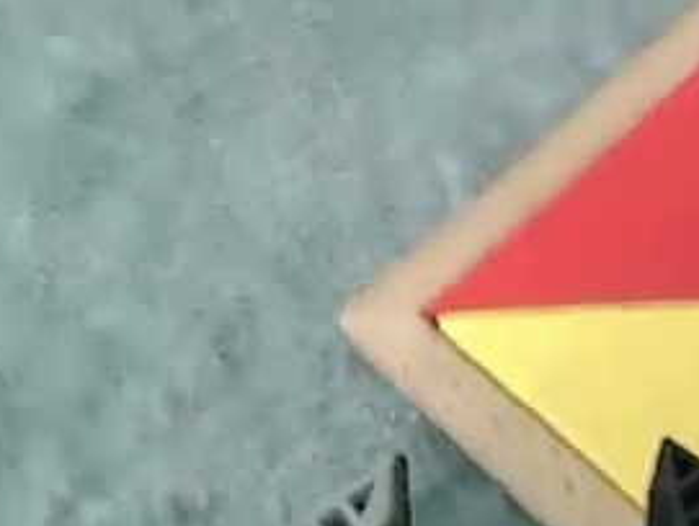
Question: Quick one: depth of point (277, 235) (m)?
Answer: 0.21 meters

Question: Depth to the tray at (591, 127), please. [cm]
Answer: 20 centimeters

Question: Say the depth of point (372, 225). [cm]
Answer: 20 centimeters

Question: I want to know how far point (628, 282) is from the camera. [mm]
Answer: 178 millimeters

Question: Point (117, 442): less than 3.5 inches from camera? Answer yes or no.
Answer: no

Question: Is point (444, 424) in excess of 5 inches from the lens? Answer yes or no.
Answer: yes

